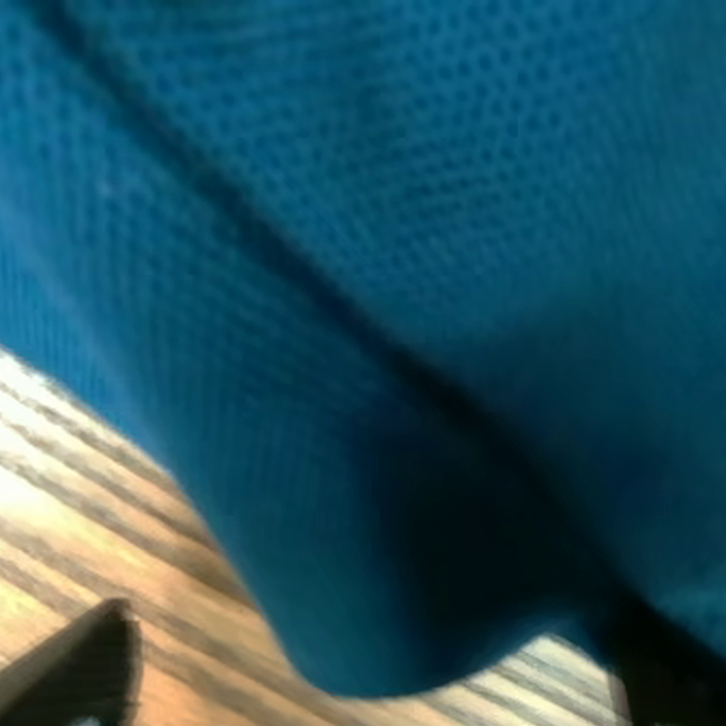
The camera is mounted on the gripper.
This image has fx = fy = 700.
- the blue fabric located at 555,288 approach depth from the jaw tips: 0.010 m
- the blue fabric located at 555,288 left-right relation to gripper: Right
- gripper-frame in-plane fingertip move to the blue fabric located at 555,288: 0.022 m right, then 0.046 m up
